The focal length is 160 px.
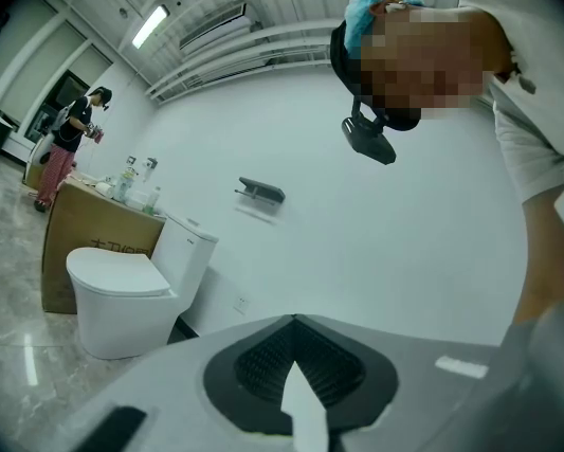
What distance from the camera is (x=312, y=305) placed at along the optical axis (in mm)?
686

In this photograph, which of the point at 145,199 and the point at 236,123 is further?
the point at 236,123

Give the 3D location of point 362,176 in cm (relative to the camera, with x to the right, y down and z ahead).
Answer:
(43.6, -27.7, 80.2)

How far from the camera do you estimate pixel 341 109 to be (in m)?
1.01

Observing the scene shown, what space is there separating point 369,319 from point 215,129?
1939 millimetres

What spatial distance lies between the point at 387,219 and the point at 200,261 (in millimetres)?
945

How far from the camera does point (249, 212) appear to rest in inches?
37.86

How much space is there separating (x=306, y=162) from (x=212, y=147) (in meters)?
0.93

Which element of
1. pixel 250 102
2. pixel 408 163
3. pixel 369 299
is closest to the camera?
pixel 369 299

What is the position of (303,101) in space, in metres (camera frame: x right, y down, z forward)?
(0.168, -1.060, 1.165)

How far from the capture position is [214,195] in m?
1.11

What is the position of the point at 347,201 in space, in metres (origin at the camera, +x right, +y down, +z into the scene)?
(0.337, -0.129, 0.786)

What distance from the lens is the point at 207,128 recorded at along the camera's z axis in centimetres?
149.7

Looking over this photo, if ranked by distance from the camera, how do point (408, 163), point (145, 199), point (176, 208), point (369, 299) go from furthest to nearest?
point (176, 208), point (145, 199), point (408, 163), point (369, 299)

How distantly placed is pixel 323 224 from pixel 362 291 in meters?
0.37

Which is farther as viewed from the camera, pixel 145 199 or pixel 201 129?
pixel 201 129

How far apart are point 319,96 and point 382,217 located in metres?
1.15

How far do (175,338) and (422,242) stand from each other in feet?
4.97

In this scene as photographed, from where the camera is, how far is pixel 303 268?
2.480ft

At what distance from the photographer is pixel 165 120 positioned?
2259 millimetres

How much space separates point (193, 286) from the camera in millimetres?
727

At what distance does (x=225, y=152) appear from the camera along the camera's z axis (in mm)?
1230

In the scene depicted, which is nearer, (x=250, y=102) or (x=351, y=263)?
(x=351, y=263)
